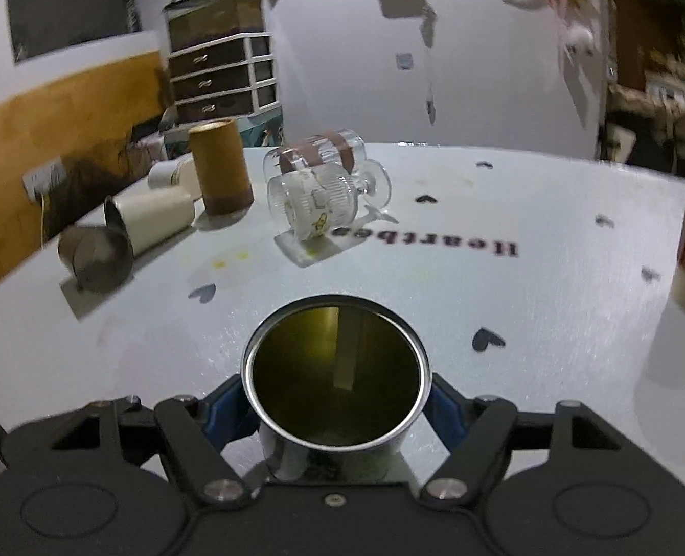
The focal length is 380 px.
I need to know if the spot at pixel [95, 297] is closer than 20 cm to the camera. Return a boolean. False
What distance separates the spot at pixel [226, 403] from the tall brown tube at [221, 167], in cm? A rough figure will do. 42 cm
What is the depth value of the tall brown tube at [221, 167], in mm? 467 mm
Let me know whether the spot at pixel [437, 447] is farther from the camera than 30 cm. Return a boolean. False
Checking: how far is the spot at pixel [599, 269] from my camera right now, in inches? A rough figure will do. 12 in
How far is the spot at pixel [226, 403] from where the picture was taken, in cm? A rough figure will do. 11 cm
